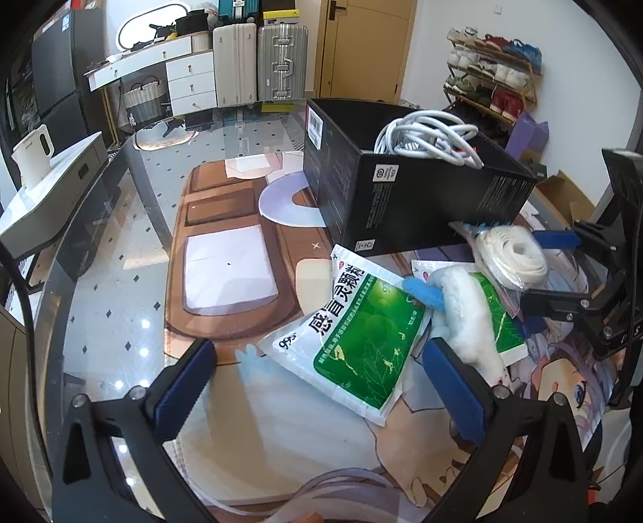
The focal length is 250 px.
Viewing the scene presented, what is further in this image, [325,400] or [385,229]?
[385,229]

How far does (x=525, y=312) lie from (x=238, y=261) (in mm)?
197

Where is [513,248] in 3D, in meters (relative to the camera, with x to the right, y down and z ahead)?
(0.143, -0.014, 0.141)

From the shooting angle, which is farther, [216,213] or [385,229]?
[216,213]

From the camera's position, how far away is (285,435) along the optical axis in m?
0.092

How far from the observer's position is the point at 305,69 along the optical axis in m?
1.330

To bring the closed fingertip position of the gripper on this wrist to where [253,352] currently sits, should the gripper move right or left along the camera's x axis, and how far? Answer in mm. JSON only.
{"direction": "left", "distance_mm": 33}

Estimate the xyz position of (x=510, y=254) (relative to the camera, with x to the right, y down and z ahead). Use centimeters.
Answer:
(13.1, -0.9, 13.3)

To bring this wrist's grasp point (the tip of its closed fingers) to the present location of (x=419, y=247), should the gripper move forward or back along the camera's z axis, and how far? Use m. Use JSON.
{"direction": "forward", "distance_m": 0.040}

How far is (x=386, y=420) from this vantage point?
0.099m

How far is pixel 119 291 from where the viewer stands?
0.588m

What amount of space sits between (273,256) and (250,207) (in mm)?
55

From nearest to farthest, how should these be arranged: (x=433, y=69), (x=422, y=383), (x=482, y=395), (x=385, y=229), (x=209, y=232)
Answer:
(x=482, y=395), (x=422, y=383), (x=385, y=229), (x=209, y=232), (x=433, y=69)

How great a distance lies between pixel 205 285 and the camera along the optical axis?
0.138 meters

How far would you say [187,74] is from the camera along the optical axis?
111.8 centimetres

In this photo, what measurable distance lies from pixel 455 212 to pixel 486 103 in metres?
1.630

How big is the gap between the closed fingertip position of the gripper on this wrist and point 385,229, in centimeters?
7.2

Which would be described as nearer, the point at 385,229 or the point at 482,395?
the point at 482,395

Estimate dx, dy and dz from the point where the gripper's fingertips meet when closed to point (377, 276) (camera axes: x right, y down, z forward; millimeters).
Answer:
(33, -29, 8)

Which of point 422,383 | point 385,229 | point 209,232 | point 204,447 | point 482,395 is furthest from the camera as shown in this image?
point 209,232

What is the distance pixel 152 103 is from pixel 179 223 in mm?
1917

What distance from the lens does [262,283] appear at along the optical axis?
143 millimetres

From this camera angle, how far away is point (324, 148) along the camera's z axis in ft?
0.499

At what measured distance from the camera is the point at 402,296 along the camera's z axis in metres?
0.132

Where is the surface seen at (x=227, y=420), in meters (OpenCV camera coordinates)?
(-0.043, 0.071, 0.093)

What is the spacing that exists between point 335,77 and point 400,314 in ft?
8.095

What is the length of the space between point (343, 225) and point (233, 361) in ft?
0.313
